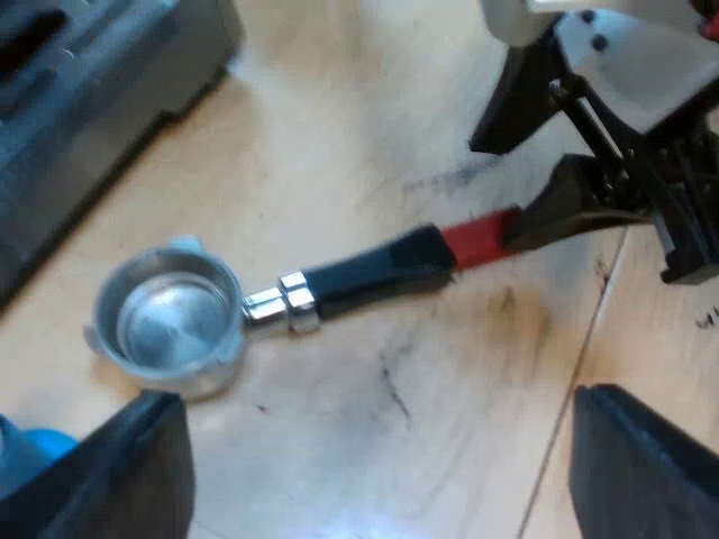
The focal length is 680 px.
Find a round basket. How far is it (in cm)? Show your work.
Pixel: (169, 325)
Opposite edges: (133, 377), (222, 261)
Apparent size = sqrt((222 - 133)^2 + (377 - 261)^2) = 146 px
Actual size: about 5.8 cm
Distance from the camera = focal length * actual size / apparent size = 680 * 5.8 / 146 = 27.0 cm
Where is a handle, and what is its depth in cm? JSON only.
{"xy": [371, 270], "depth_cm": 31.2}
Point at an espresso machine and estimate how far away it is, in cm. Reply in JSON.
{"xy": [79, 101], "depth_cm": 30.7}
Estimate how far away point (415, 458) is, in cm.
29.8
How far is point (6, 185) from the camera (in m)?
0.283
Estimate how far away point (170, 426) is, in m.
0.105
